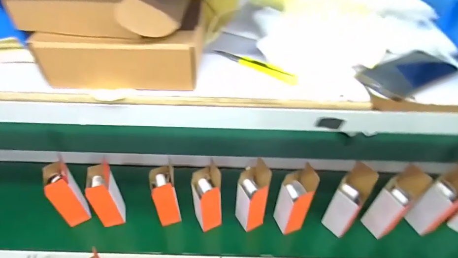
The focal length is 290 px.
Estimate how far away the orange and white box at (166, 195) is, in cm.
82.1
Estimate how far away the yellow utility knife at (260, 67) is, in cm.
46.2
